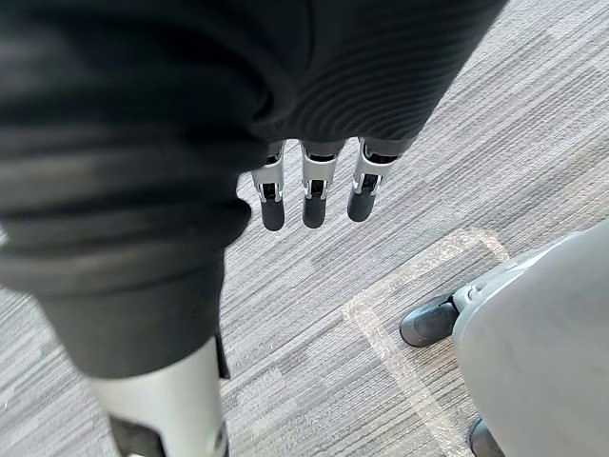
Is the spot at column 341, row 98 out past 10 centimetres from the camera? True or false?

false

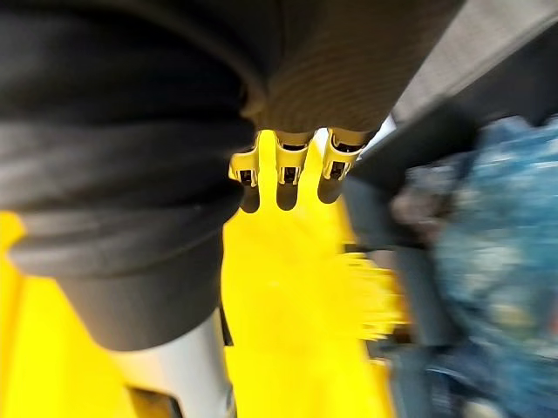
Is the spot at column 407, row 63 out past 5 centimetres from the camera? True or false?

true

